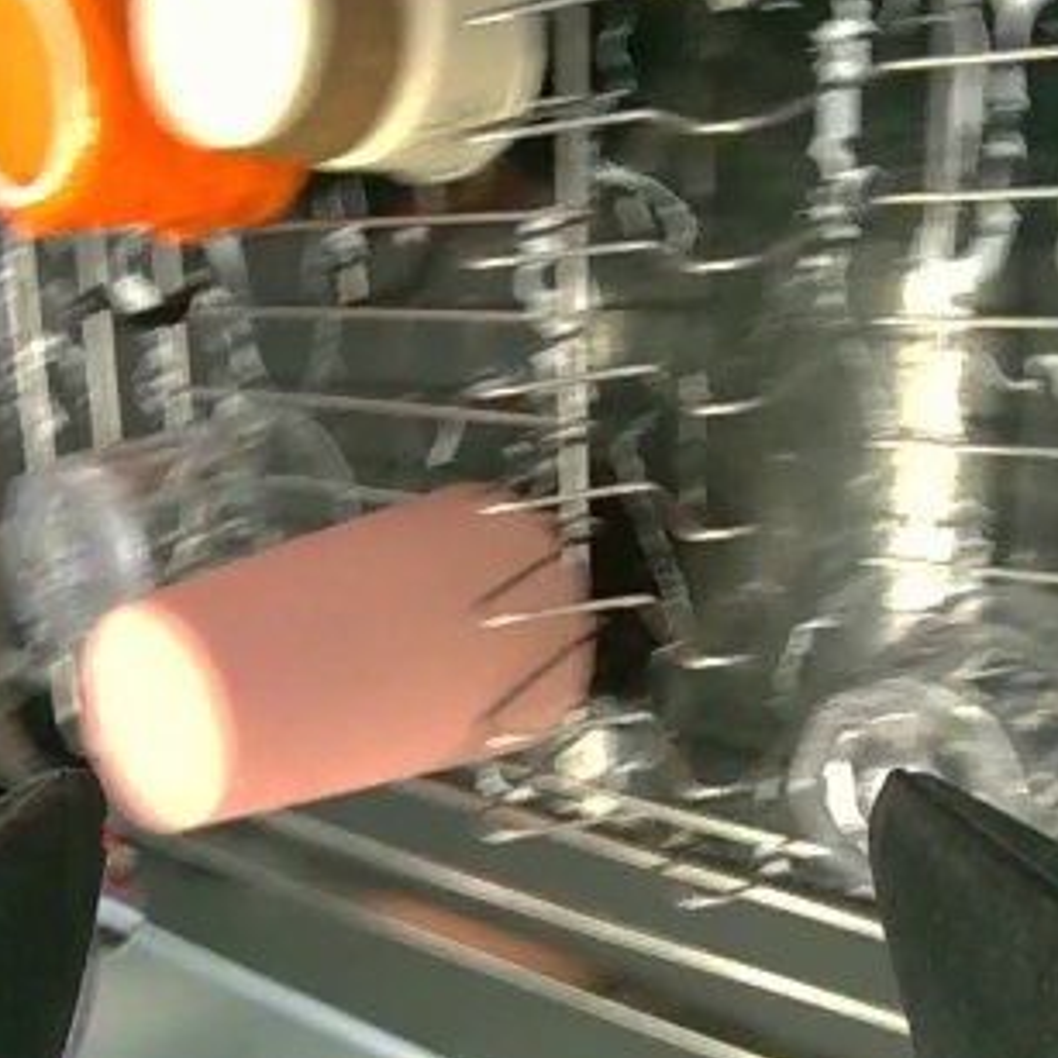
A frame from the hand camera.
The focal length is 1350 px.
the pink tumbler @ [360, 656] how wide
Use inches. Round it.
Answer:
3 in
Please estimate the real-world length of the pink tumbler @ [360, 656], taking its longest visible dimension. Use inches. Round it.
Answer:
6 in
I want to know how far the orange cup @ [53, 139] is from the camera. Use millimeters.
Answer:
396 mm
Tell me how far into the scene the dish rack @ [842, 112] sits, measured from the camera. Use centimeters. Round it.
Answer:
36 cm
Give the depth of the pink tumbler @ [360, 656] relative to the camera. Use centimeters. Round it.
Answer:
38 cm
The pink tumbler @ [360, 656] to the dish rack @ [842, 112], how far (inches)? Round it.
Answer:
8 in
